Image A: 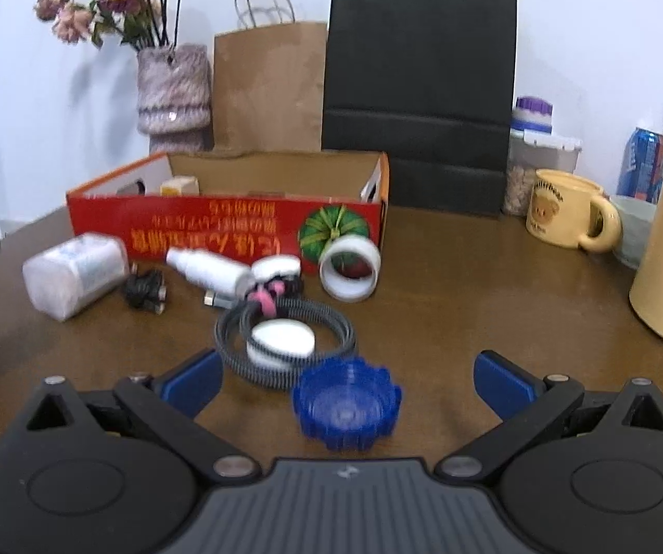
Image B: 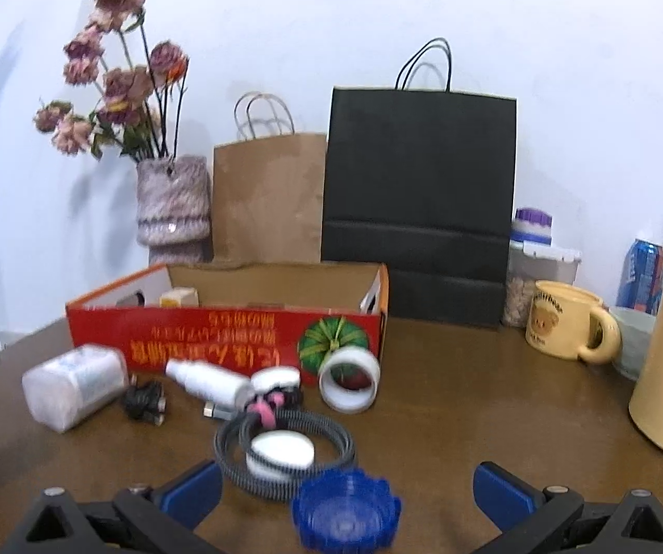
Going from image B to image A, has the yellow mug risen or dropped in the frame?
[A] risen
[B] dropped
A
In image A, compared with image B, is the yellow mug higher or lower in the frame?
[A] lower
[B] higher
B
